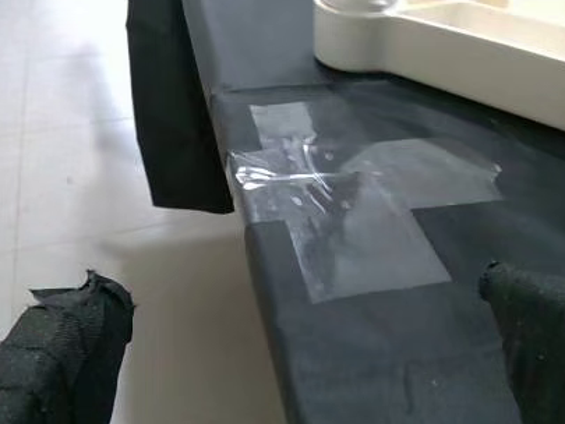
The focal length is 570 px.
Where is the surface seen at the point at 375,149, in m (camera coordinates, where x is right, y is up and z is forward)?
(0.048, 0.032, 0.296)

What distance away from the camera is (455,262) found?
9.04 inches

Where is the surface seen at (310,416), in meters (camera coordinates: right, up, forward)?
(0.009, -0.064, 0.175)

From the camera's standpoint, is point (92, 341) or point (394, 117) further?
point (394, 117)

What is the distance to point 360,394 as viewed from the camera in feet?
0.59

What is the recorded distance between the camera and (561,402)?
0.08 metres

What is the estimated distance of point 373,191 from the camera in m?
0.27

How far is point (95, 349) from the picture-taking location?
82mm

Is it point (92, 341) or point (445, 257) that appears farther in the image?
point (445, 257)

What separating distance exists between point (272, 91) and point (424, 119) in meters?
0.09

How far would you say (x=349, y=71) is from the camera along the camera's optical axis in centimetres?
36.8

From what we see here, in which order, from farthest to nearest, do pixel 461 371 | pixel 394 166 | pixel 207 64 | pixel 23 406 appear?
pixel 207 64 → pixel 394 166 → pixel 461 371 → pixel 23 406

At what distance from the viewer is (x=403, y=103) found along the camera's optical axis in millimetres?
337

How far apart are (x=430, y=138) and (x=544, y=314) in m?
0.23

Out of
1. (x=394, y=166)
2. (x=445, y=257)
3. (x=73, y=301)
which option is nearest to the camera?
(x=73, y=301)

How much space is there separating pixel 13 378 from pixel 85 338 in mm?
14

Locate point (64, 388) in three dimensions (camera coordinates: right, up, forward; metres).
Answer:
(-0.028, -0.023, 0.072)

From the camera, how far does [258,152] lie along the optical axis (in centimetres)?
29.5

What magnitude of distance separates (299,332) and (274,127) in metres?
0.14

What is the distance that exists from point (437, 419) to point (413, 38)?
24.0 cm

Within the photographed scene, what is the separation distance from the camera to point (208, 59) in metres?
0.39

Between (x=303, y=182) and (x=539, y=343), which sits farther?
(x=303, y=182)

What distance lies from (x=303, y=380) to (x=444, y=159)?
0.499 feet
